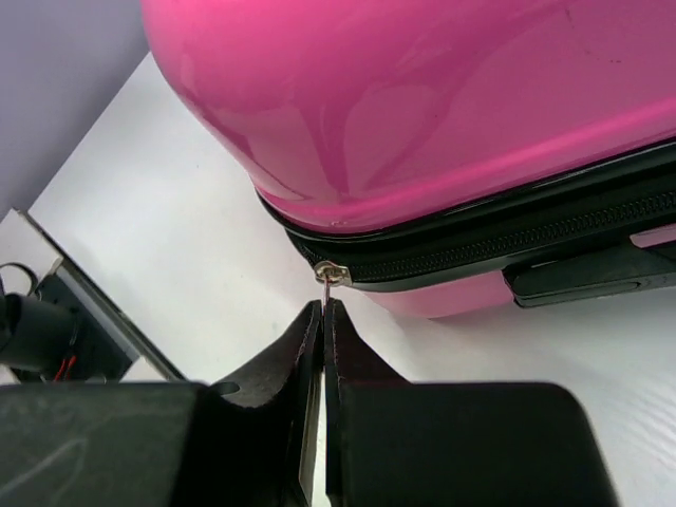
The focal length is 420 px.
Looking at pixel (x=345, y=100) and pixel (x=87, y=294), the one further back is pixel (x=87, y=294).
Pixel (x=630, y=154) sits 12.4 cm from the camera.
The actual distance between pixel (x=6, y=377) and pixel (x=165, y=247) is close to 22.3 cm.
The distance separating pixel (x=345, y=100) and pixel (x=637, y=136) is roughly 8.7 cm.
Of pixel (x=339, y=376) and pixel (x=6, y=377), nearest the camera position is pixel (x=339, y=376).
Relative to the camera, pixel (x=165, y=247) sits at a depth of 40.0 cm.
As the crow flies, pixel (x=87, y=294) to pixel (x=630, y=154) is 44.3 cm.
